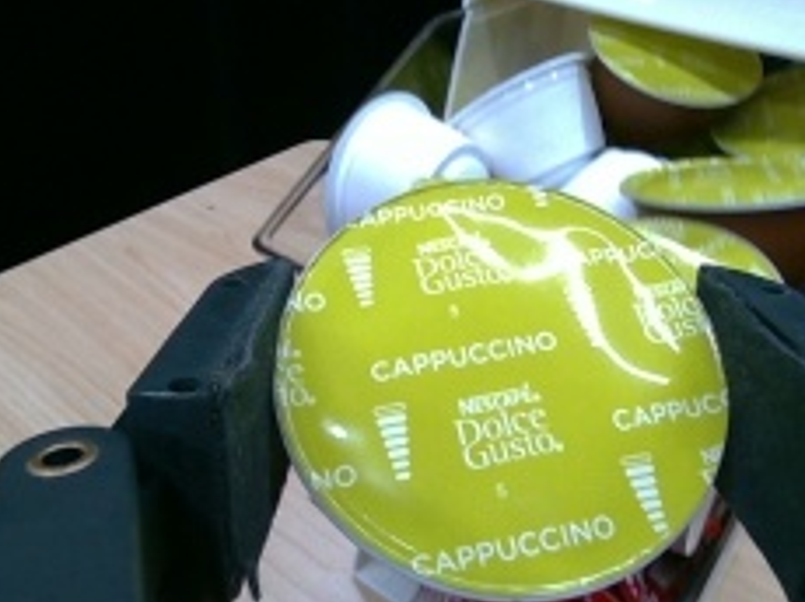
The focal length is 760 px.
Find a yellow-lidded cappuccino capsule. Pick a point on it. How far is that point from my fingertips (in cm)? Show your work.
Where the fingertips would meet: pixel (489, 337), depth ≈ 11.2 cm
Yellow-lidded cappuccino capsule: pixel (505, 404), depth ≈ 9.0 cm
Ahead = object depth − fingertip depth = 9.0 − 11.2 = -2.2 cm
Right of the fingertips ≈ 0.0 cm
Down from the fingertips ≈ 0.7 cm
Distance = √(ahead² + right² + down²) = √((-2.2)² + 0.0² + 0.7²) = 2.3 cm
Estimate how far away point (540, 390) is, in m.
0.09
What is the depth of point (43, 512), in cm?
6.1
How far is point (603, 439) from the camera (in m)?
0.09
